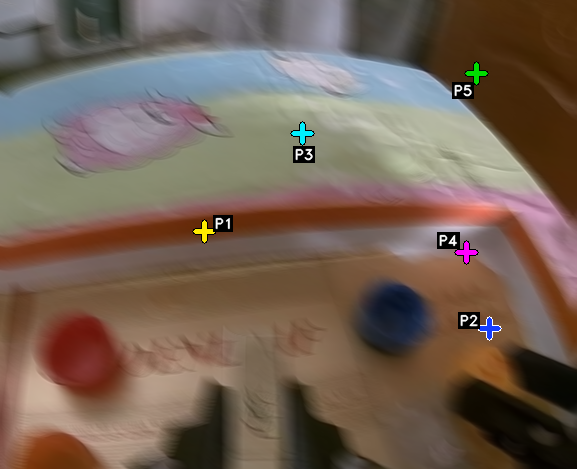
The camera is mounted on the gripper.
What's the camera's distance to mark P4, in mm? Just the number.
193
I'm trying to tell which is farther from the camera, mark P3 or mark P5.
mark P5
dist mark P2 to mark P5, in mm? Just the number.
770
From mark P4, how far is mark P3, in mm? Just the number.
138
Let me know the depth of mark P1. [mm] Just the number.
149
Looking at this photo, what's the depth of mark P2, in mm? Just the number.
161
